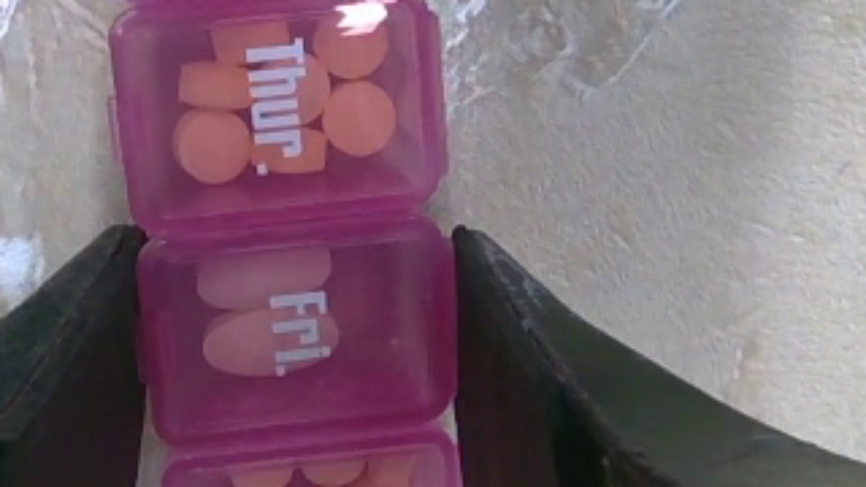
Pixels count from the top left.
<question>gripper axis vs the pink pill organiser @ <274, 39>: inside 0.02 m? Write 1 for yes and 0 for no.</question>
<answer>0</answer>
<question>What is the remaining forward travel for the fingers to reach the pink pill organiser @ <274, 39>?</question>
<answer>0.008 m</answer>
